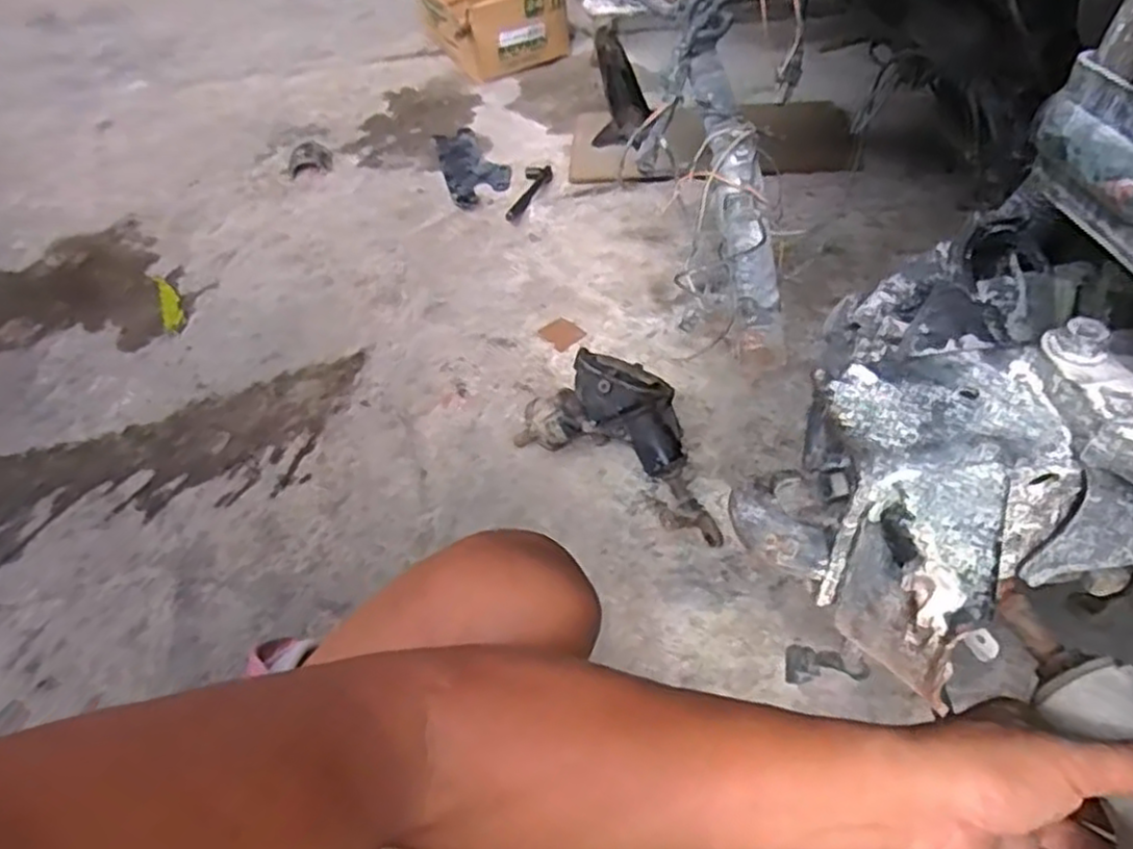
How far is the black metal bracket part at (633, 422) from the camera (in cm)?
84.2
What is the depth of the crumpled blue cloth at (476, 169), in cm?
137.9
